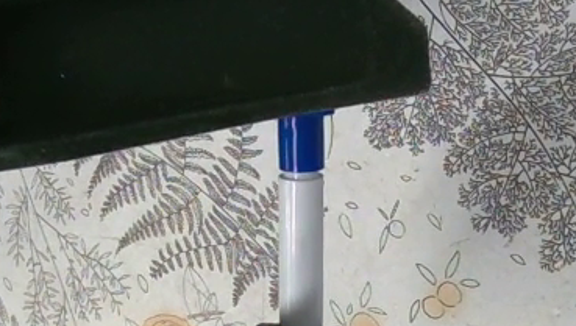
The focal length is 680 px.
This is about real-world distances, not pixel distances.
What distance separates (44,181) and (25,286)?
57mm

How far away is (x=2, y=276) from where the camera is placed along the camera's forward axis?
355 mm

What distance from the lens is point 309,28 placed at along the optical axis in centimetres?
11.8

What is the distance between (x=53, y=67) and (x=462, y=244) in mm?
175

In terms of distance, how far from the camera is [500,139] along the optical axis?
24.0cm

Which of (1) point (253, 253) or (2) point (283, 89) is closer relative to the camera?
(2) point (283, 89)

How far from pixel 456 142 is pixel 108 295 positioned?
18.0cm

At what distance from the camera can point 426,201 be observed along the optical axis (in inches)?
9.90

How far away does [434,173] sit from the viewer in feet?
0.821

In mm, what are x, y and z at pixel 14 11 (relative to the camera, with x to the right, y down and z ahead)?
(-41, -22, 106)

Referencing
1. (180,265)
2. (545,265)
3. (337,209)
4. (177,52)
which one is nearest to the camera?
(177,52)

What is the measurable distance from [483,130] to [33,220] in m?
0.226

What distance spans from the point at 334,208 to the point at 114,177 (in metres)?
0.112

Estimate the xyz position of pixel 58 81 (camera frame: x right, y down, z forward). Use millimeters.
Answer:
(-36, -12, 109)

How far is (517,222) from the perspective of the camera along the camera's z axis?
236 millimetres

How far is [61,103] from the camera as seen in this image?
0.110 m

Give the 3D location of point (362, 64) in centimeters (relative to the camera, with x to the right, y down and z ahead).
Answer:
(1.3, -1.7, 12.1)

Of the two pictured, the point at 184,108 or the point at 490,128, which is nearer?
the point at 184,108

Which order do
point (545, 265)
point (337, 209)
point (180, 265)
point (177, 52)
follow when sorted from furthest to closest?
point (180, 265), point (337, 209), point (545, 265), point (177, 52)

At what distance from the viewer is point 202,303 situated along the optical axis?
0.297 meters

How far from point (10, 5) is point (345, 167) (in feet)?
0.593

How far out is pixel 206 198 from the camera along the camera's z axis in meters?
0.296

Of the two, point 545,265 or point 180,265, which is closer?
point 545,265
